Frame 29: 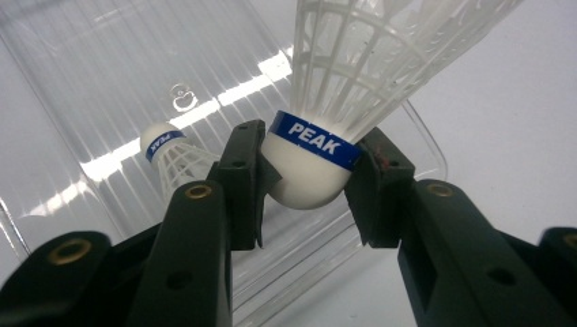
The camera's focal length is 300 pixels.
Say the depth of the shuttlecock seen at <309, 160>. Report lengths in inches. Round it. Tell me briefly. The camera is 4 in from the shuttlecock seen at <309, 160>.
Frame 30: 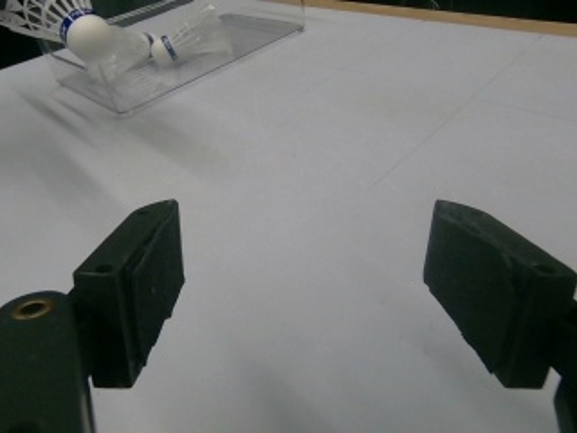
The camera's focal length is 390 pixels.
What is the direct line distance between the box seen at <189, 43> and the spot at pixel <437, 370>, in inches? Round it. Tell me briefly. Just about 14 in.
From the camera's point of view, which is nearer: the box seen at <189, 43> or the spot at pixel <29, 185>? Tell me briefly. Should be the spot at pixel <29, 185>.
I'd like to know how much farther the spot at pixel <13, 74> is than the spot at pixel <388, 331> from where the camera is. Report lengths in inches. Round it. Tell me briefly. 11 in, approximately.
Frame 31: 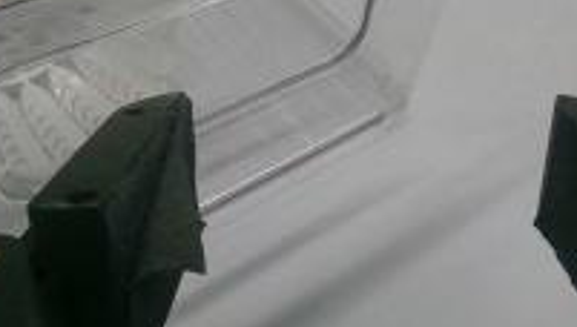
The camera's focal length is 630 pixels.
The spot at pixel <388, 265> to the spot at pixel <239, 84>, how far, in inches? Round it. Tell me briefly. Approximately 3 in.
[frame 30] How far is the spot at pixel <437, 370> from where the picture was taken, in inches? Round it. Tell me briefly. The depth is 6 in.
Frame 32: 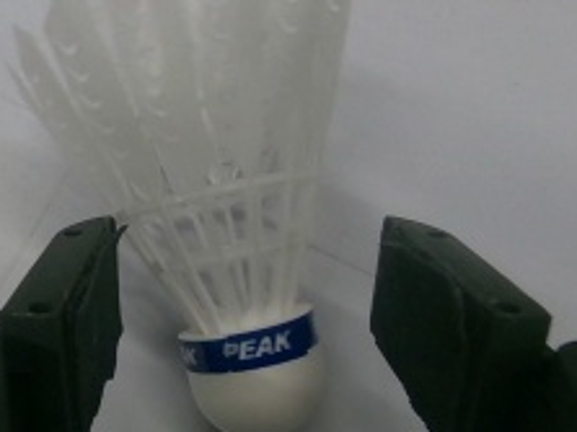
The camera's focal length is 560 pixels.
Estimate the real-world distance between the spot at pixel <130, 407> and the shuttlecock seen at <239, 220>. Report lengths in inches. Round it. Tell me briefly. 2 in
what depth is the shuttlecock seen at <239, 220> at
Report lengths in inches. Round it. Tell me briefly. It's 3 in away.
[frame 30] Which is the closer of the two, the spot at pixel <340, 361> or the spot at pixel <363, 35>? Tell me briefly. The spot at pixel <340, 361> is nearer the lens.
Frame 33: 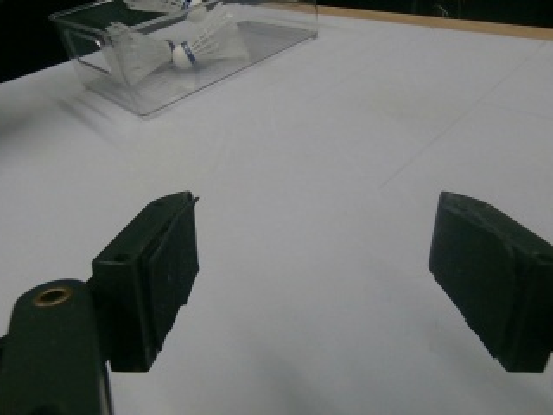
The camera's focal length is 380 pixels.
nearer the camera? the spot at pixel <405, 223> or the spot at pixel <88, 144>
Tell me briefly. The spot at pixel <405, 223> sits closer.
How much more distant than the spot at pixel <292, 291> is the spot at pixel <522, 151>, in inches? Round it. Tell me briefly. 2 in.
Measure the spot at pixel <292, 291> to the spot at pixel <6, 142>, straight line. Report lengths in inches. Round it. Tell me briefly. ~13 in
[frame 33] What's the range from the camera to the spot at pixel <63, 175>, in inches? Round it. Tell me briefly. Estimated at 12 in.
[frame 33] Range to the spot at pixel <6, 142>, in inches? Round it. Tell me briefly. It's about 14 in away.
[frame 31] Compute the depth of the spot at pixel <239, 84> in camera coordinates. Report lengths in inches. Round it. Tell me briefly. Roughly 8 in.
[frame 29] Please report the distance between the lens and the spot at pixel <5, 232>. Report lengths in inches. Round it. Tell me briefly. 7 in, roughly.
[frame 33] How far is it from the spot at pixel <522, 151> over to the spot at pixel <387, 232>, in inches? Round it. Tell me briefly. 5 in or so.
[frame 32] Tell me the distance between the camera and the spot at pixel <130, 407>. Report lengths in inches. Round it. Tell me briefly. The spot at pixel <130, 407> sits about 4 in away.
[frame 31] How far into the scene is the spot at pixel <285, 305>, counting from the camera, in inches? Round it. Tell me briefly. It's roughly 6 in from the lens.
